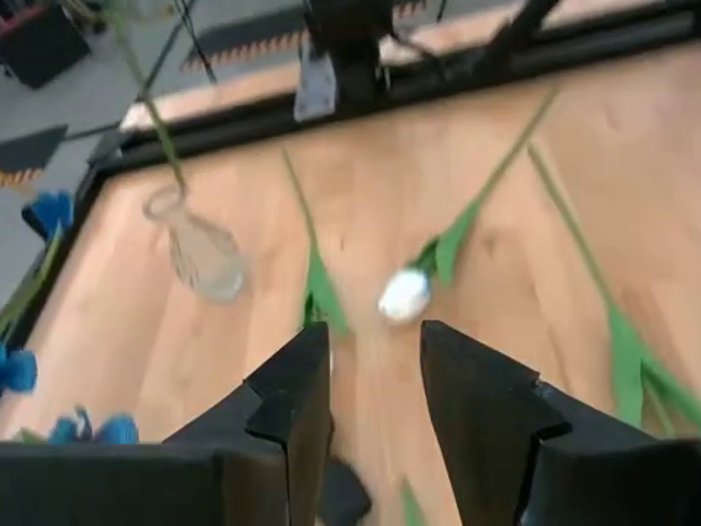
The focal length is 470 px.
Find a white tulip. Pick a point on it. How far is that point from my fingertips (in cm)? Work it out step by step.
Where the fingertips would meet: pixel (373, 350), depth ≈ 11.0 cm
White tulip: pixel (405, 298), depth ≈ 35.8 cm
Forward = object depth - fingertip depth = 35.8 - 11.0 = 24.8 cm
Right of the fingertips ≈ 4.7 cm
Down from the fingertips ≈ 0.4 cm
Distance = √(forward² + right² + down²) = √(24.8² + 4.7² + 0.4²) = 25.2 cm
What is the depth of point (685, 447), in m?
0.037
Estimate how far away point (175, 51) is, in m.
3.095
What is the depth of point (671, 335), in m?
0.312
